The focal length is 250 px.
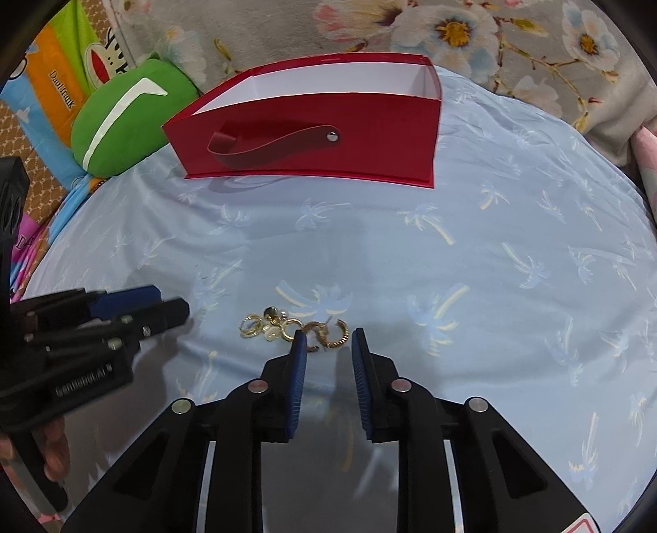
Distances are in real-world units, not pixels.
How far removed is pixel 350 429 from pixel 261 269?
0.412 feet

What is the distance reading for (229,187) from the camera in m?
0.263

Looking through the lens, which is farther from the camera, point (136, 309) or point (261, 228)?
point (261, 228)

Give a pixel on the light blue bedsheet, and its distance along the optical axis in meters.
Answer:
[492, 245], 0.176 meters

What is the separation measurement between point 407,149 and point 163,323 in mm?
233

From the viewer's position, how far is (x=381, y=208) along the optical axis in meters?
0.212

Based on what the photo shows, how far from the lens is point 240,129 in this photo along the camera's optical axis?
22.5cm

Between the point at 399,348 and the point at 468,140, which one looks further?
the point at 468,140

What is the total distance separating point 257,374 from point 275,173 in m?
0.217

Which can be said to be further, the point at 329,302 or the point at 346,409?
the point at 329,302

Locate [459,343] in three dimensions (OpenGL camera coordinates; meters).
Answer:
(0.078, -0.041, -0.135)

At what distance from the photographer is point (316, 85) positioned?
36.2cm

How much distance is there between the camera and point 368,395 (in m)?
0.076

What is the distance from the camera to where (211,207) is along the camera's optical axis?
9.63 inches

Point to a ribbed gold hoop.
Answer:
(335,335)

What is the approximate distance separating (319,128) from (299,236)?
10.4 cm

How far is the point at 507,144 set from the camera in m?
0.278

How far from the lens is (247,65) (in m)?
0.399

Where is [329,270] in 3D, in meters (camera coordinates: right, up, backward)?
(-0.001, 0.004, -0.177)

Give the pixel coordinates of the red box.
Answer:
(369, 139)
